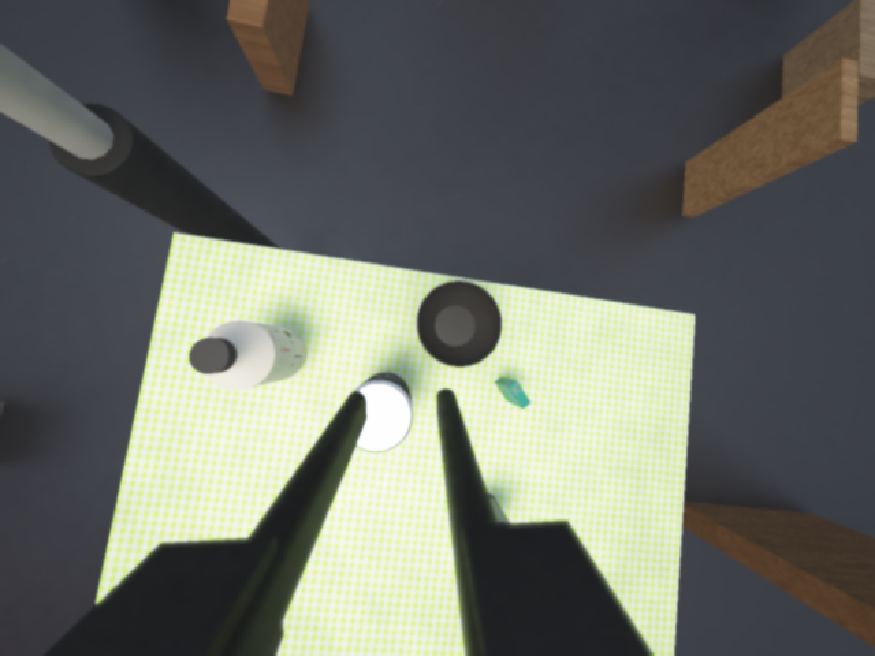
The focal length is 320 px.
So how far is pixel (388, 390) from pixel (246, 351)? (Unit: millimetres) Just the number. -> 129
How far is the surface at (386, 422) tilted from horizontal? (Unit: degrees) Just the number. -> 0
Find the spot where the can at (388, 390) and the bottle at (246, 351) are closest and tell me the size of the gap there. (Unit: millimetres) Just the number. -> 77
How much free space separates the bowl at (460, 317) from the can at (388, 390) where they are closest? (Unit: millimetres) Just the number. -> 44
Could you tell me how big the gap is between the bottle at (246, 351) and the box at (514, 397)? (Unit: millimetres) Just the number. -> 245
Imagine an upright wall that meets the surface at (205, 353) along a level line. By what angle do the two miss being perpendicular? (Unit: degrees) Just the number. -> 0
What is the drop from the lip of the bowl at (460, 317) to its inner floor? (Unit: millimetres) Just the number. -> 34
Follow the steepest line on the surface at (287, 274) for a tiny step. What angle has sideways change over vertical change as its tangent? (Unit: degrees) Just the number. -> 90
